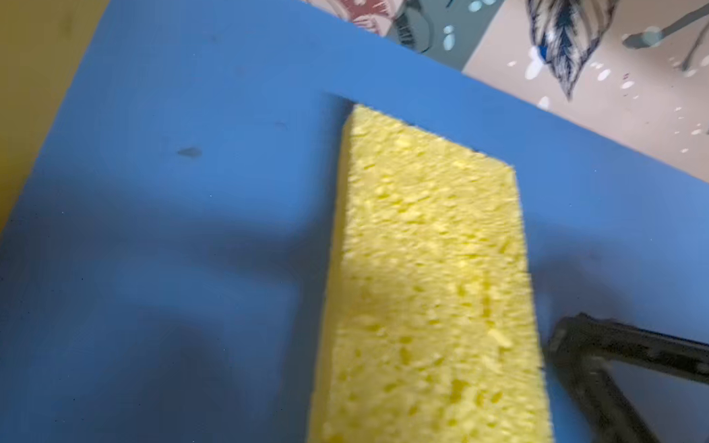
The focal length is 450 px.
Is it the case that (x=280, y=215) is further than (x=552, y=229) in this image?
No

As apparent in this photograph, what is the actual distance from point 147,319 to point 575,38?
1.441ft

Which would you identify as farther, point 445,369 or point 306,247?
point 306,247

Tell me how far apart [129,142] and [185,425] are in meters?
0.08

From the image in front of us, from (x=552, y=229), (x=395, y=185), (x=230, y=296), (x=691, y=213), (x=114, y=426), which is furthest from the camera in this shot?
(x=691, y=213)

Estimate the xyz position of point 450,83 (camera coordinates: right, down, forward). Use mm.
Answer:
(51, -67, 228)

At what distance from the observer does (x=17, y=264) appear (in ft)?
0.42

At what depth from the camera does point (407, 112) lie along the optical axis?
0.20 m

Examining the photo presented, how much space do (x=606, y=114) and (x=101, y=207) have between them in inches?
20.83

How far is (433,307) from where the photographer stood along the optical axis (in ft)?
0.47

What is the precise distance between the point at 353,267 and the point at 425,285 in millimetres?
25

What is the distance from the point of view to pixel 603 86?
1.519 ft

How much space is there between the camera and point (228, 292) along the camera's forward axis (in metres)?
0.14

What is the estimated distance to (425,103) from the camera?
21.3 centimetres

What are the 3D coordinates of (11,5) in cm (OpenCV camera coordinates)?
(-6.5, -4.1, 10.6)

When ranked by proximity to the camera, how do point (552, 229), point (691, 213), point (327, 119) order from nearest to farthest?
point (327, 119) < point (552, 229) < point (691, 213)

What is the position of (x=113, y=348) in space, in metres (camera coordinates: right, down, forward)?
(-0.055, 0.028, 0.127)

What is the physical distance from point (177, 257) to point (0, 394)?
43 millimetres

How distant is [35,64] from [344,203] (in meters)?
0.08

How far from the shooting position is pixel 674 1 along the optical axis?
375mm

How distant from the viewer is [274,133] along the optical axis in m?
0.17

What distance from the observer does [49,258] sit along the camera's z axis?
131 millimetres

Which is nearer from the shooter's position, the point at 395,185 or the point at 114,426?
the point at 114,426
